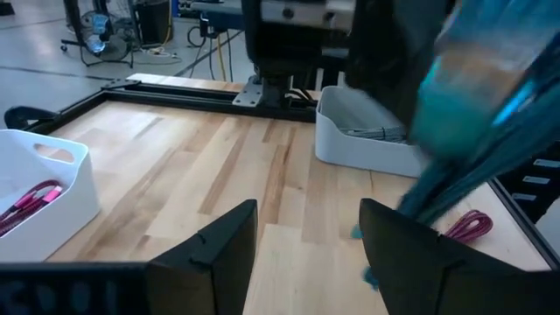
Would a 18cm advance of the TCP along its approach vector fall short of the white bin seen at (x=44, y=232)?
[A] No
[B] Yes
A

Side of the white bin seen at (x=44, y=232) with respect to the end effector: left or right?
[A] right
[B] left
B

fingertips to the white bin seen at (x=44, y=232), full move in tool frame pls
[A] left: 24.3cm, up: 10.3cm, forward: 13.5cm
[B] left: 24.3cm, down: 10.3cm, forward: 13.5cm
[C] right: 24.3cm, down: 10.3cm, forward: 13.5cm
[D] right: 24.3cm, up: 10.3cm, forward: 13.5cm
B

